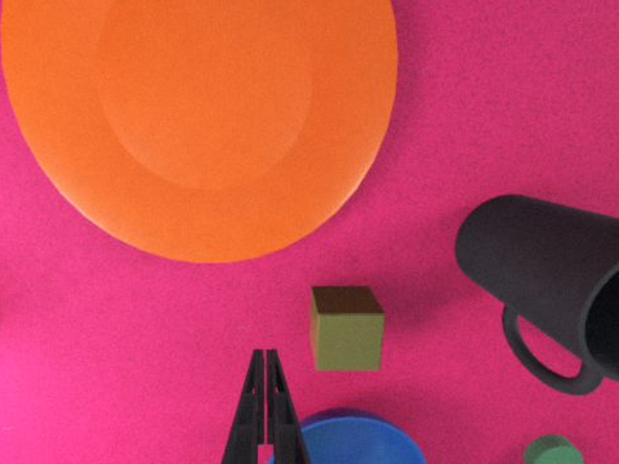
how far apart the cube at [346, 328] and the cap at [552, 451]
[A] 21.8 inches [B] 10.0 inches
[B]
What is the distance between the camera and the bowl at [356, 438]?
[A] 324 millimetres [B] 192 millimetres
[A]
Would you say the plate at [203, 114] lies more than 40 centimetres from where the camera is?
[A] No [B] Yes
[A]
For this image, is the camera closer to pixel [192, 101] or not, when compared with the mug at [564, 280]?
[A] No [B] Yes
[A]
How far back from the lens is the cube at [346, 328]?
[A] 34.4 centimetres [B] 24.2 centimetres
[B]
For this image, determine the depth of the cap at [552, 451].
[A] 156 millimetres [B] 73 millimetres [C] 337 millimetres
[C]
